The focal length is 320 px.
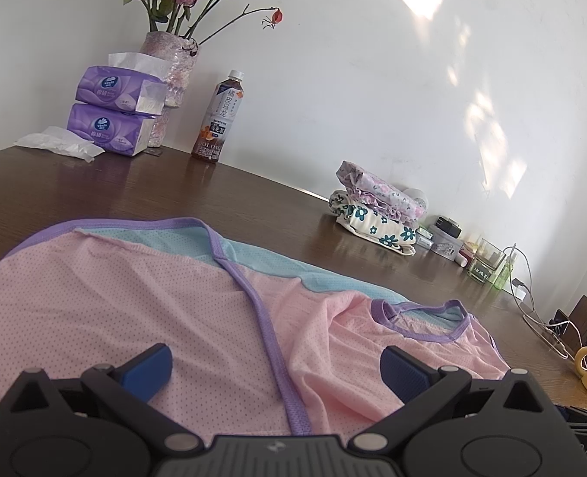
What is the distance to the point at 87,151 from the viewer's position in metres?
0.40

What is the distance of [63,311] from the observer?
0.455 feet

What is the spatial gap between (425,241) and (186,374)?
2.647 ft

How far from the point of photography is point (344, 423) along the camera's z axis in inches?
5.85

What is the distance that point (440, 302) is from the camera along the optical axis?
0.45 metres

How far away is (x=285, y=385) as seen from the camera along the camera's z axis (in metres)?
0.16

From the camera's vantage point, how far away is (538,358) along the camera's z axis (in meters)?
0.42

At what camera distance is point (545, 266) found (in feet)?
3.51

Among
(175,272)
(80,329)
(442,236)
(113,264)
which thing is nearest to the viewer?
(80,329)

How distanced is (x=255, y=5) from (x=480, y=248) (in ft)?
2.83

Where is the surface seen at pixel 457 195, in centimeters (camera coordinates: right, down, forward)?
(49.9, -13.9, 88.2)

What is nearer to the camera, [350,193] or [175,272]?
[175,272]

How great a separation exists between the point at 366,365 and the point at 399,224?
17.25 inches

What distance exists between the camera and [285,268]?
0.30m

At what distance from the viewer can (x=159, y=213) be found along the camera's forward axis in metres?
0.32

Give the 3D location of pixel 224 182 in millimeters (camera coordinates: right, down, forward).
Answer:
(-120, -99, 553)

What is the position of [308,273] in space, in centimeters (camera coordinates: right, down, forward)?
(1.5, 3.4, 31.3)

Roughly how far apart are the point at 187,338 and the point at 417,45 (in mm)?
871

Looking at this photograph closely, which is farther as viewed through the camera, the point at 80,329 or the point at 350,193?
the point at 350,193

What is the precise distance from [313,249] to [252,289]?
0.18 m

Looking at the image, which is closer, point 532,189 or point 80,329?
point 80,329

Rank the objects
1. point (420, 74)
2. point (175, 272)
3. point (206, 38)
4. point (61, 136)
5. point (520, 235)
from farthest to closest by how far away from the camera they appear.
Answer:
point (520, 235)
point (420, 74)
point (206, 38)
point (61, 136)
point (175, 272)

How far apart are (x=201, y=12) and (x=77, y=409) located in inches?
26.23
